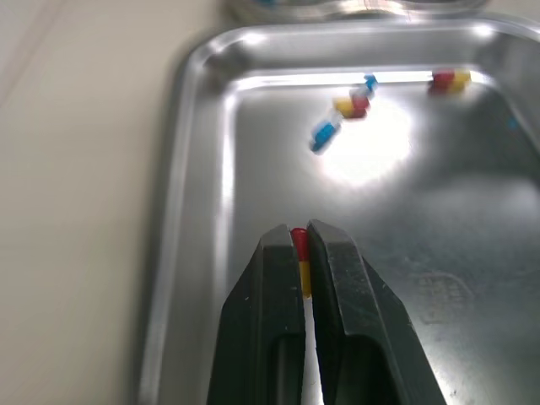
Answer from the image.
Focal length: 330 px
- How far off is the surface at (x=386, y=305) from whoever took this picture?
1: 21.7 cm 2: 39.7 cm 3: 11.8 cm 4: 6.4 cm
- 4
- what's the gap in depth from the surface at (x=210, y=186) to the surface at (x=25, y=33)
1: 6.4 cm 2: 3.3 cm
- 1
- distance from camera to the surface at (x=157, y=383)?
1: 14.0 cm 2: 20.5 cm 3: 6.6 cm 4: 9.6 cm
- 4
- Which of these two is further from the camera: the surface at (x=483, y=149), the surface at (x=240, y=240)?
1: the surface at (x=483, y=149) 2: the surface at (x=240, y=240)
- 1
